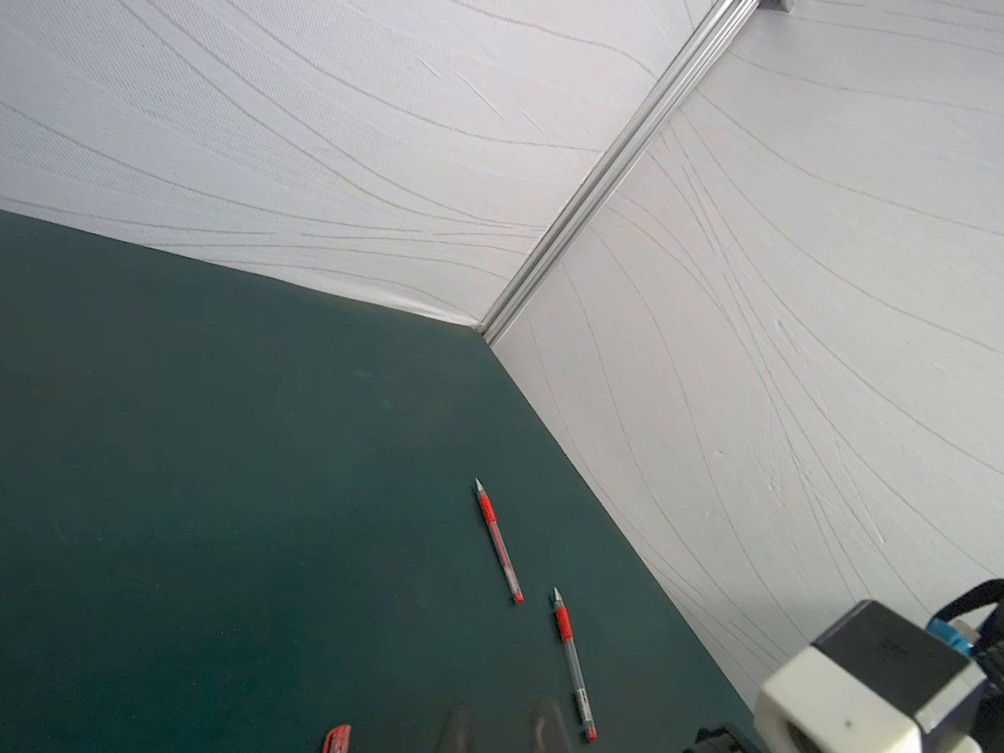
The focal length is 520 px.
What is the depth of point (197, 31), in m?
0.385
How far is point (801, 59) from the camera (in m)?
0.614
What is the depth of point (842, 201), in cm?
58.7
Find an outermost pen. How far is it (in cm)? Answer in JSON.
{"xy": [481, 493], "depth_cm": 53.8}
